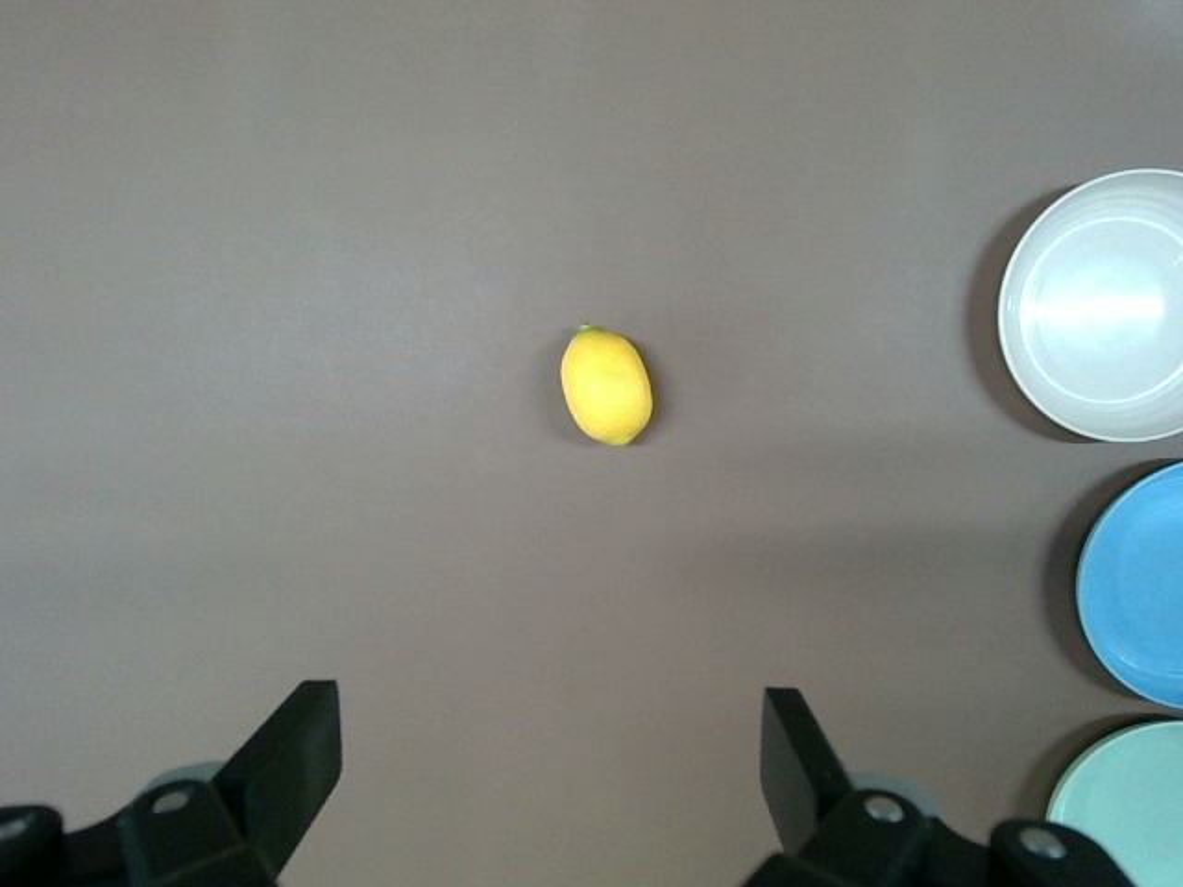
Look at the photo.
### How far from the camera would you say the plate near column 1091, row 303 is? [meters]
0.535 meters.

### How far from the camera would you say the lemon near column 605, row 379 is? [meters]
0.505 meters.

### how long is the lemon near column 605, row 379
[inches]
3.4 inches.

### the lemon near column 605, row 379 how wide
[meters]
0.059 meters.

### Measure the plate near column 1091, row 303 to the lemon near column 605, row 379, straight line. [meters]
0.373 meters.

